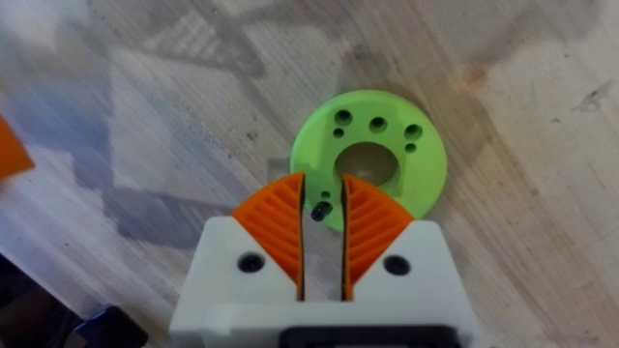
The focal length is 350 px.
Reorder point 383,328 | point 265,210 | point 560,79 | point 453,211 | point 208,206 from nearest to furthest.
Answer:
point 383,328, point 265,210, point 560,79, point 453,211, point 208,206

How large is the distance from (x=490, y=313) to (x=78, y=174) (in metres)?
0.31

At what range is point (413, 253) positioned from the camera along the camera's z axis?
5.60 inches

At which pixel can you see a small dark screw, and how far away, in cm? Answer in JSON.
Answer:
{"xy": [319, 209], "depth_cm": 20.1}

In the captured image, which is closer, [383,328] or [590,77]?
[383,328]

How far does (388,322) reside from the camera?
10.4 cm

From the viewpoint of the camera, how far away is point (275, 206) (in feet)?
0.57

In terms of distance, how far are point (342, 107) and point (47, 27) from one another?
184 mm

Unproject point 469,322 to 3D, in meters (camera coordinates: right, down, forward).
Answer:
(0.048, 0.047, 0.108)

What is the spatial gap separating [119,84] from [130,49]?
0.02 metres

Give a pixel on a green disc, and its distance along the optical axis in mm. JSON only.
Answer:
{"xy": [388, 154], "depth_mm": 207}

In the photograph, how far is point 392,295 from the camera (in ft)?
0.40

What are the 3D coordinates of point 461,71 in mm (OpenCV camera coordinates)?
(82, -54, 195)

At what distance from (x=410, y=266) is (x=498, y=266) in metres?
0.14

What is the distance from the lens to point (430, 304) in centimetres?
11.5

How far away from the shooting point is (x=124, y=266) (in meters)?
0.28

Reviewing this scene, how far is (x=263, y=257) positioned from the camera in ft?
0.46

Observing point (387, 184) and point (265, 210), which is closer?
point (265, 210)

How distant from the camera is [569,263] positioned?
23.2cm
